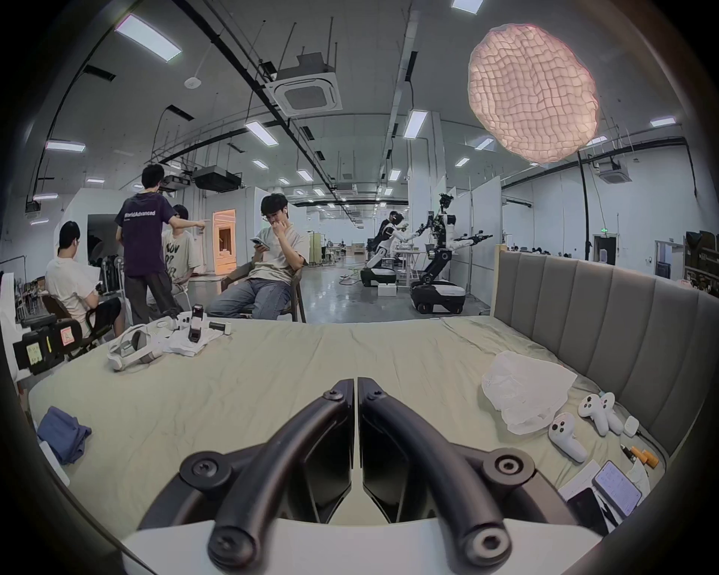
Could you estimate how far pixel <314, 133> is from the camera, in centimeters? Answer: Around 563.9cm.
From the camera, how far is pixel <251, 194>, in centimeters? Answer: Around 612.6cm.
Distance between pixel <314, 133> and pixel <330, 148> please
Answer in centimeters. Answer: Around 85.4cm.
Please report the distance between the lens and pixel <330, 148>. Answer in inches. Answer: Around 250.1in.
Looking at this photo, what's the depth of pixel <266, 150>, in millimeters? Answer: Around 5754mm.
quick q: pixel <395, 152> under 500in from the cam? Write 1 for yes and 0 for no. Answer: 1
